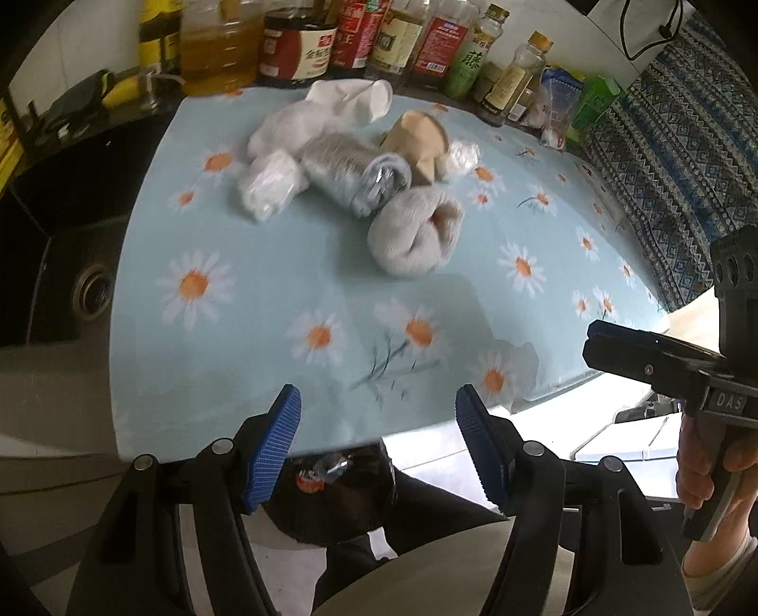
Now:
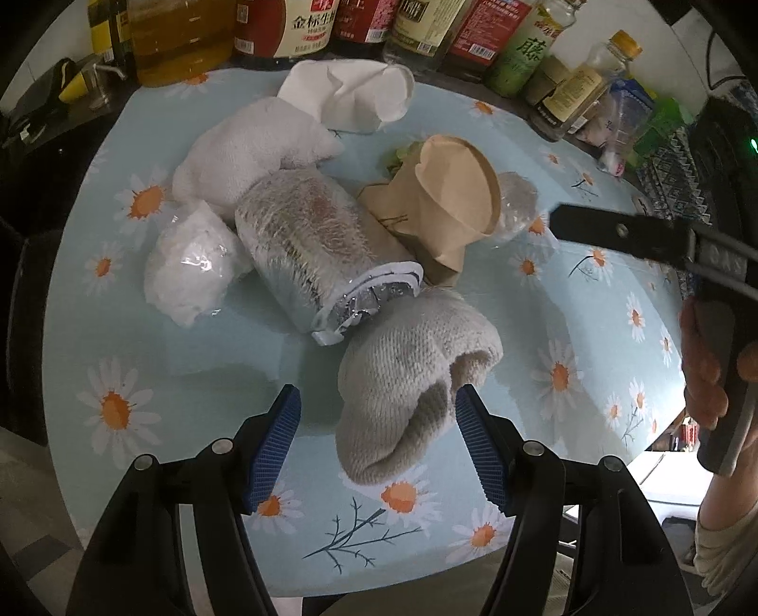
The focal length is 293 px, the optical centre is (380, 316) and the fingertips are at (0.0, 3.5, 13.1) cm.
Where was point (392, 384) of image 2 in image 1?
[403, 212]
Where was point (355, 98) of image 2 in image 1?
[356, 101]
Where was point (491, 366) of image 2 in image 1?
[460, 224]
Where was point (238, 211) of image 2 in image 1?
[303, 151]
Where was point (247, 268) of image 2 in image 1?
[306, 184]
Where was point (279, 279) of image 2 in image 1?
[336, 174]
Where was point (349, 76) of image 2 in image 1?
[351, 88]
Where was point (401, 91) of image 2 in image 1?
[384, 97]
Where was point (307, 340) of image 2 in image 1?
[348, 219]
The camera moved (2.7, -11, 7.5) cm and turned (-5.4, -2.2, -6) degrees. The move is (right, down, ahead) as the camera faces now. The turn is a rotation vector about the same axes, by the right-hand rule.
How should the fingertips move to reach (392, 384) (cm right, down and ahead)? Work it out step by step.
In image 1: (403, 212)
Lens distortion: small
Corrected for the turn = (403, 212) rotated by (5.4, 2.2, 6) degrees = (428, 183)
Shift in y = 183 − 384 = -201 px
Pixels from centre = 183 − 316 = -133 px
Depth = (focal length × move down − pixels from centre × move ahead) / shift = (293 × (-11) − (-133) × 7.5) / (-201) = (-3223 − (-997.5)) / (-201) = -2225.5 / (-201) = 11.1 cm
Right of the camera = (x − centre x) × depth / focal length = (392 − 380) × 11.1 / 293 = 0.5 cm
Down from the camera = (y − centre y) × depth / focal length = (384 − 316) × 11.1 / 293 = 2.6 cm
Offset = (right, down, depth) − fingertips = (0.5, 2.6, 11.1) − (0.0, 3.5, 13.1) = (0.5, -0.9, -2.0) cm
Would the fingertips close on that exact spot? maybe
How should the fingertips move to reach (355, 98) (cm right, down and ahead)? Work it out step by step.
In image 1: (356, 101)
Lens distortion: too large to triangulate
Estimated depth ≈ 15.5 cm
Right of the camera ≈ -1.7 cm
Down from the camera ≈ -14.5 cm
Offset = (right, down, depth) − fingertips = (-1.7, -14.5, 15.5) − (0.0, 3.5, 13.1) = (-1.7, -18.0, 2.4) cm
Would the fingertips close on that exact spot? no
